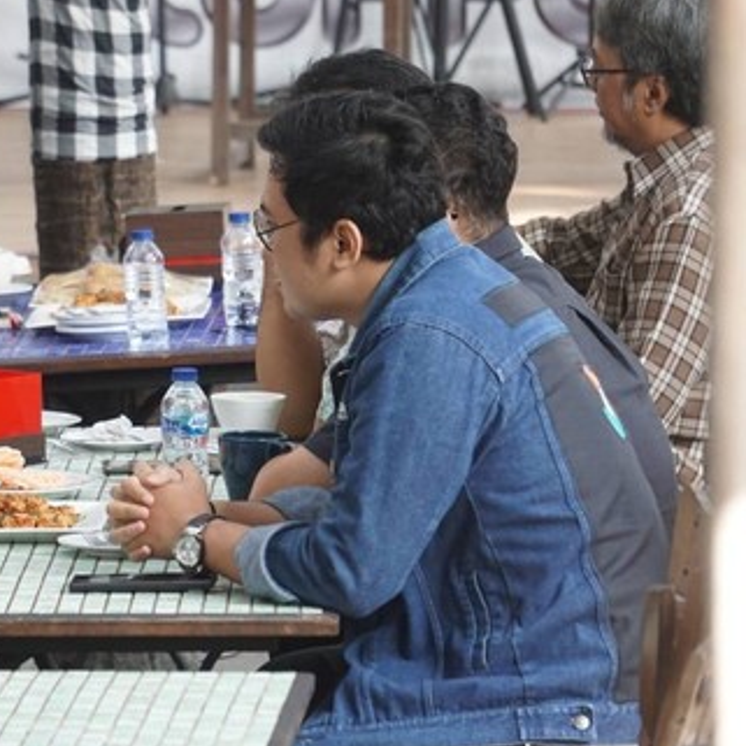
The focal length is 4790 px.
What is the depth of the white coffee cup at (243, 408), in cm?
770.5
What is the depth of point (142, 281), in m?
9.892
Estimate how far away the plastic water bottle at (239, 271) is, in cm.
1022.7
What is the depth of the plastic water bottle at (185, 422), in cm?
759.6
